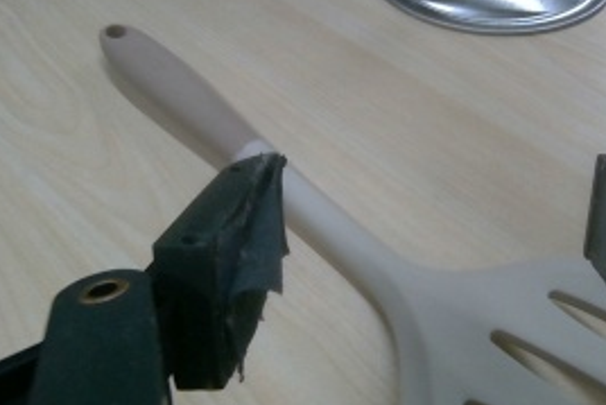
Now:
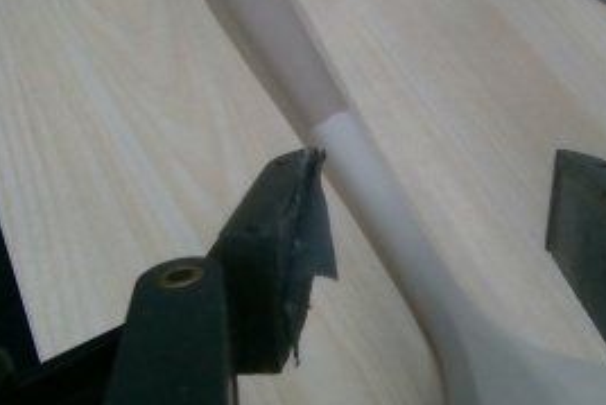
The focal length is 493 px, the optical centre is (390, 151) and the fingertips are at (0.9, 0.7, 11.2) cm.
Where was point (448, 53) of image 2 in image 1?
[339, 89]
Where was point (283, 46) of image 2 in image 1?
[197, 109]
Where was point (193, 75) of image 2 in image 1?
[123, 152]
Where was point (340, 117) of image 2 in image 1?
[254, 145]
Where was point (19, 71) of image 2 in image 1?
out of view
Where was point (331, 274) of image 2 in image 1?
[277, 288]
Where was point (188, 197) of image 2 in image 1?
[132, 243]
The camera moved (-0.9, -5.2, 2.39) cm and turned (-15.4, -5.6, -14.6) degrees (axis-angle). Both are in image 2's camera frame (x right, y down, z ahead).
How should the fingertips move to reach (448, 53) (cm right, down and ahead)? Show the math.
Match in image 1: (339, 89)
Lens distortion: small
With the camera's turn undone = (339, 89) rotated by (15.4, 5.6, 14.6) degrees = (421, -58)
Shift in y = -58 − 53 = -111 px
Pixels from centre = -58 − 151 = -209 px
Depth = (focal length × move down − pixels from centre × move ahead) / shift = (493 × (-5.2) − (-209) × 2.39) / (-111) = (-2563.6 − (-499.51)) / (-111) = -2064.09 / (-111) = 18.6 cm
Right of the camera = (x − centre x) × depth / focal length = (448 − 390) × 18.6 / 493 = 2.2 cm
Down from the camera = (y − centre y) × depth / focal length = (53 − 151) × 18.6 / 493 = -3.7 cm
Offset = (right, down, depth) − fingertips = (2.2, -3.7, 18.6) − (0.9, 0.7, 11.2) = (1.3, -4.4, 7.4) cm
Would the fingertips close on that exact spot? no
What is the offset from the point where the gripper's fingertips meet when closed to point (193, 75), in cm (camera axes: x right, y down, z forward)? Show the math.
Match in image 1: (123, 152)
Lens distortion: small
With the camera's turn undone = (123, 152) rotated by (15.4, 5.6, 14.6) degrees = (195, -42)
Shift in y = -42 − 75 = -117 px
Pixels from centre = -42 − 151 = -193 px
Depth = (focal length × move down − pixels from centre × move ahead) / shift = (493 × (-5.2) − (-193) × 2.39) / (-117) = (-2563.6 − (-461.27)) / (-117) = -2102.33 / (-117) = 18.0 cm
Right of the camera = (x − centre x) × depth / focal length = (193 − 390) × 18.0 / 493 = -7.2 cm
Down from the camera = (y − centre y) × depth / focal length = (75 − 151) × 18.0 / 493 = -2.8 cm
Offset = (right, down, depth) − fingertips = (-7.2, -2.8, 18.0) − (0.9, 0.7, 11.2) = (-8.1, -3.5, 6.8) cm
Would the fingertips close on that exact spot? no
